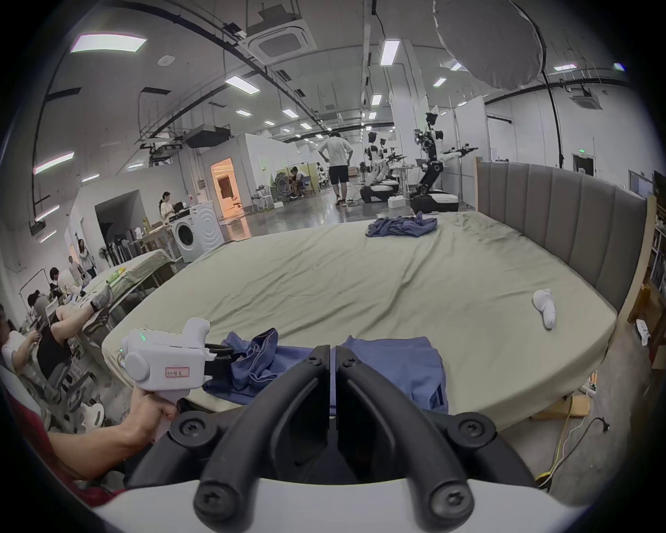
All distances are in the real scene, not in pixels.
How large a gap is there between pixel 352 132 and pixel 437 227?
7628 mm

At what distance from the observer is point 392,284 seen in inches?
21.54

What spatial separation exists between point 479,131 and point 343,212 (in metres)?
2.81

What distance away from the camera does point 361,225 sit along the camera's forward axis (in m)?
1.12

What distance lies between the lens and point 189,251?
2.60 metres

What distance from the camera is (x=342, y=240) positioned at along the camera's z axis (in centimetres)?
94.7

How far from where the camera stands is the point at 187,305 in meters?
0.62

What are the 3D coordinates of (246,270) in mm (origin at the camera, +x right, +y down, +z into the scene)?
(-382, 17, 815)

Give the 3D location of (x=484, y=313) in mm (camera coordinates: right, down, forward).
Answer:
(354, 109, 366)

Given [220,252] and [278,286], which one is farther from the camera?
[220,252]

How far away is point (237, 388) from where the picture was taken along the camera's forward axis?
293mm

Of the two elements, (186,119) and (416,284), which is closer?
(416,284)

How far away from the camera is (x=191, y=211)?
2.33 metres

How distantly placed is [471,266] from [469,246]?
170 mm

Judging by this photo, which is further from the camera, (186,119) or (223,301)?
(186,119)

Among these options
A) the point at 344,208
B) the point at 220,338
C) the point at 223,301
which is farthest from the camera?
the point at 344,208

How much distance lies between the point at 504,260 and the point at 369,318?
0.55 metres

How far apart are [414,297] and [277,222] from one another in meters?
3.98

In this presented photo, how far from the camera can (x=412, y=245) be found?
0.76 meters

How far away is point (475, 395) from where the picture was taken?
0.22m

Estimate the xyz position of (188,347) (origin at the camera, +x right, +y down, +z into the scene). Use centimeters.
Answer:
(-20.6, 11.5, 21.7)

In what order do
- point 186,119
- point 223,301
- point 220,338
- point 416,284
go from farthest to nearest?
point 186,119
point 223,301
point 416,284
point 220,338

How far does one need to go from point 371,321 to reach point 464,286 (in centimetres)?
28.9
